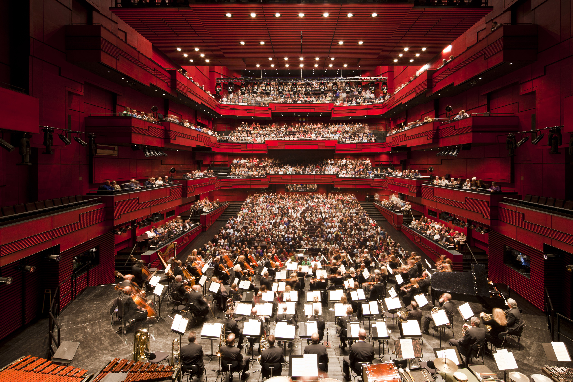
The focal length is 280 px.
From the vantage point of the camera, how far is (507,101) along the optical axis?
41.7 feet

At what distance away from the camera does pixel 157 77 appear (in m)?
17.0

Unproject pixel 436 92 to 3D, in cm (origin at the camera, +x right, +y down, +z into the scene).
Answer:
(937, -617, 1700)

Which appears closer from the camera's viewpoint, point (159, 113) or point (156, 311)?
point (156, 311)

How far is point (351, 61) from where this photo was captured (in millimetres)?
18629

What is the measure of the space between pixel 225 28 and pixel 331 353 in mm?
14642

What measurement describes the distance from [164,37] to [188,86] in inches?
210

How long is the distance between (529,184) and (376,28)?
981cm

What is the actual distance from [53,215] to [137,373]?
246 inches

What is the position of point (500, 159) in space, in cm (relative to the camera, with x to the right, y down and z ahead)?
(1037, -153, 1317)

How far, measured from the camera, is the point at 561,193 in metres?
9.61

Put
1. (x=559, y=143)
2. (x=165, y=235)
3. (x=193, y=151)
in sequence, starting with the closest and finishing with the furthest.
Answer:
(x=559, y=143) < (x=165, y=235) < (x=193, y=151)

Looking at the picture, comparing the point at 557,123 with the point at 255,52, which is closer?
the point at 557,123

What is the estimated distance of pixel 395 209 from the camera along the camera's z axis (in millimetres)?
21557

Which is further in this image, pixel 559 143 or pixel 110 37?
pixel 110 37

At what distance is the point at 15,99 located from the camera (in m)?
8.22

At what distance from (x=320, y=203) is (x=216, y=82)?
17101mm

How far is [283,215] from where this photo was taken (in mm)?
20524

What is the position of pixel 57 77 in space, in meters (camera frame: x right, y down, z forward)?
(-8.90, -4.47, 11.38)

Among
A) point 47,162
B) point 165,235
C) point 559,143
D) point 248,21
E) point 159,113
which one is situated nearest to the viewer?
point 559,143

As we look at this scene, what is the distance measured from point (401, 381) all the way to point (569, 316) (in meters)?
7.98

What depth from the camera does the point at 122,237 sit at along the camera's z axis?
15626 mm

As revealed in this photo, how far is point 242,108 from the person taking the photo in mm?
29253
